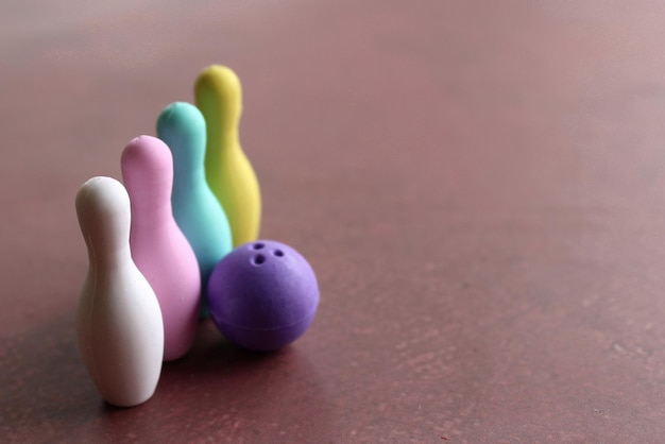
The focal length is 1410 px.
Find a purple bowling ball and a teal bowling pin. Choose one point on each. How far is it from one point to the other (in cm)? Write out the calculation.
Purple bowling ball: pixel (262, 295), depth ≈ 24.3 cm
Teal bowling pin: pixel (193, 189), depth ≈ 25.0 cm
Offset across the image ≈ 2.2 cm
Depth offset = 25.0 - 24.3 = 0.7 cm
Straight-line distance = √(offset across the image² + depth offset²) = √(2.2² + 0.7²) = 2.3 cm
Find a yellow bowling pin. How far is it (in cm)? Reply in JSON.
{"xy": [228, 152], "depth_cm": 26.2}
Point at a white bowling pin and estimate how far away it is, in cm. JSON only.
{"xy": [115, 301], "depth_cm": 22.8}
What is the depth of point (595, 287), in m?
0.27
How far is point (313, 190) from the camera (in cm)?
31.1
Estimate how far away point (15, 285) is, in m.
0.27
